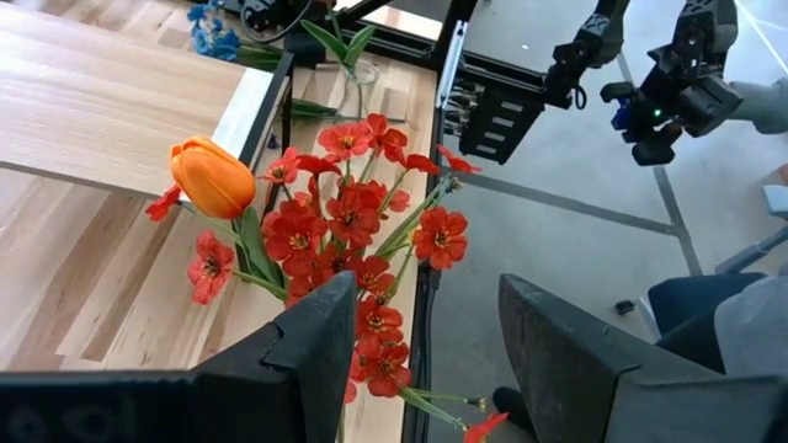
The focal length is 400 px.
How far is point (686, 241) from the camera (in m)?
1.906
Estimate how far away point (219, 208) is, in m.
0.200
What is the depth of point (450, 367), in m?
1.329
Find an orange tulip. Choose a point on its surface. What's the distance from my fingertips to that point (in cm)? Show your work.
Where the fingertips would meet: at (433, 294), depth ≈ 11.0 cm
Orange tulip: at (214, 179), depth ≈ 19.2 cm
Ahead = object depth − fingertip depth = 19.2 − 11.0 = 8.2 cm
Right of the fingertips ≈ -9.8 cm
Down from the fingertips ≈ -4.1 cm
Distance = √(ahead² + right² + down²) = √(8.2² + (-9.8)² + (-4.1)²) = 13.4 cm
